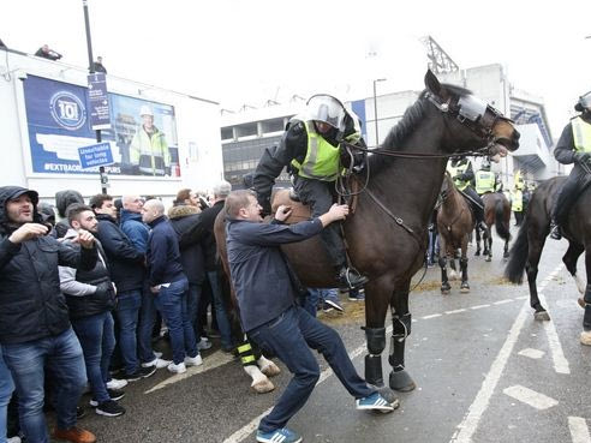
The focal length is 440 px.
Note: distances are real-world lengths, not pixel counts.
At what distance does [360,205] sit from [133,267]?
2.82m

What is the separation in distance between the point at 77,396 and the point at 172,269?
1.89m

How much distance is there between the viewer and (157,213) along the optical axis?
218 inches

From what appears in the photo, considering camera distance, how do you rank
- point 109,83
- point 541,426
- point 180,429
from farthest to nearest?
point 109,83 → point 180,429 → point 541,426

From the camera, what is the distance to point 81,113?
61.8 feet

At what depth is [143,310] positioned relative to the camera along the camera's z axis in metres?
5.53

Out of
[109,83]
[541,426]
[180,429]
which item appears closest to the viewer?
[541,426]

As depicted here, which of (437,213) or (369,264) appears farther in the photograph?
(437,213)

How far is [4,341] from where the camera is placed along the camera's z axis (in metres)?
3.27

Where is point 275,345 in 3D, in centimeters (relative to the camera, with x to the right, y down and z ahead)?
(-14, 94, 330)

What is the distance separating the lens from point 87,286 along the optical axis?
4.10m

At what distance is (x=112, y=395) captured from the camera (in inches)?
185

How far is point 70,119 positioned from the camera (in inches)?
719

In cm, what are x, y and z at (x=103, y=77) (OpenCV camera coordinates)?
(-378, -287, 940)

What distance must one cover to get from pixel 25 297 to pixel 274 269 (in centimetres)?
174

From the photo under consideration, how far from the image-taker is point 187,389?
473cm

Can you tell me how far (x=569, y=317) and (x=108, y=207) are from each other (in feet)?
20.7

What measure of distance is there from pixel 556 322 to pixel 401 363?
9.95 feet

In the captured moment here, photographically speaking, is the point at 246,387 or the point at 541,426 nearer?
the point at 541,426

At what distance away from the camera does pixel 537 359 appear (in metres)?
4.43

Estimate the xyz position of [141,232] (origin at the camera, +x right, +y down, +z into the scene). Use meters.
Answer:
(-1.80, 0.14, 5.40)

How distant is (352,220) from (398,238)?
0.43 meters

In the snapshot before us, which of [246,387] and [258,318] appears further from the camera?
[246,387]
